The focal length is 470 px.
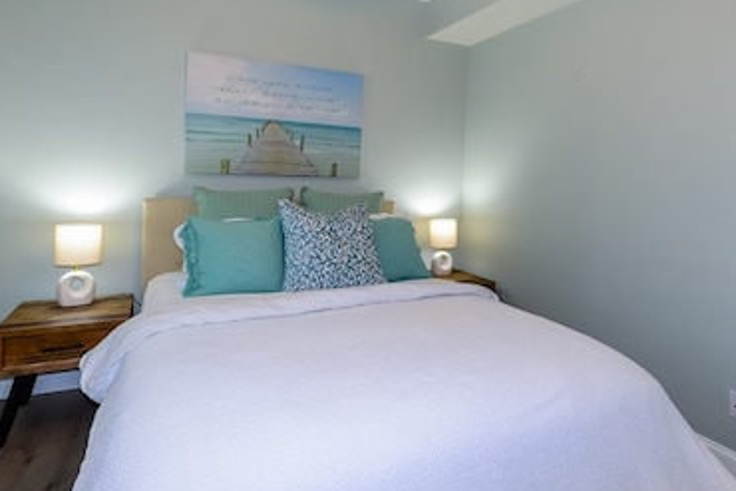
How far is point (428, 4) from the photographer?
312cm

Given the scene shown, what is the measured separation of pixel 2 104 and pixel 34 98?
0.44 ft

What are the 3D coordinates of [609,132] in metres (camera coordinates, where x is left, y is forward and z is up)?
(-1.27, 2.35, 0.60)

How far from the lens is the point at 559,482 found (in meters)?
1.17

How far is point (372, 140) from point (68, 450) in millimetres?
2301

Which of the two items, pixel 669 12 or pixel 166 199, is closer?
pixel 669 12

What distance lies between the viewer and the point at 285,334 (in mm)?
1528

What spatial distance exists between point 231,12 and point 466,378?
8.05ft

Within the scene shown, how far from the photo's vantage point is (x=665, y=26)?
6.73ft

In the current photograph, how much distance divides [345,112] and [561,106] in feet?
4.38

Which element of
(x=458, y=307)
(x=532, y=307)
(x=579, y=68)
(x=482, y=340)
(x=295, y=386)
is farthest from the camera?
(x=532, y=307)

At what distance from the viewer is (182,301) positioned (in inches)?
79.0

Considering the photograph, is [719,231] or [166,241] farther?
[166,241]

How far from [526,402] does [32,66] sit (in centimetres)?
269

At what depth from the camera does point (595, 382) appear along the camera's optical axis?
1296 millimetres

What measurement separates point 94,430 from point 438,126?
2.76m

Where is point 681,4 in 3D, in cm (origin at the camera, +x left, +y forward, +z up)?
(-142, 197, 110)

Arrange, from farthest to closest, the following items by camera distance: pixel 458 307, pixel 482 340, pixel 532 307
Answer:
pixel 532 307, pixel 458 307, pixel 482 340

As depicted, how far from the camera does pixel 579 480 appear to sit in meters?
1.20

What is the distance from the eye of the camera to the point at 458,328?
1.61 metres

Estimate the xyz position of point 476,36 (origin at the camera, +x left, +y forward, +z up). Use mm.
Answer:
(-777, 3167, 1500)

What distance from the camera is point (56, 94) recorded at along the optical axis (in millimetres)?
2367

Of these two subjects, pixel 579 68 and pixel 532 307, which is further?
pixel 532 307
